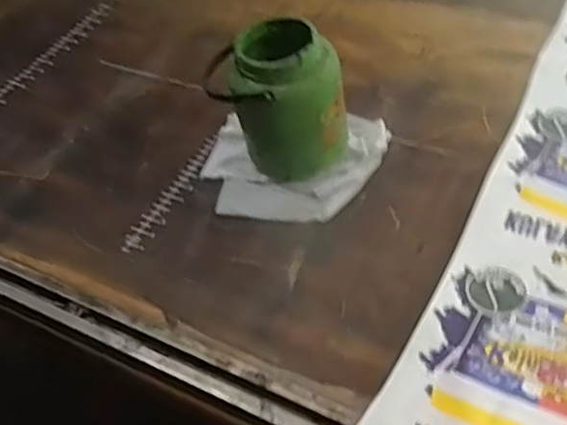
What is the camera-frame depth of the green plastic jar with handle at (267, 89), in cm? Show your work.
Edge pixels: (243, 30), (333, 164)
Physical size across the line of sight ≈ 24.6 cm
Apparent size = √((333 − 243)² + (164 − 30)²) = 161 px
Focal length ≈ 630 px
Distance = focal length × physical size / apparent size = 630 × 24.6 / 161 = 96.3 cm
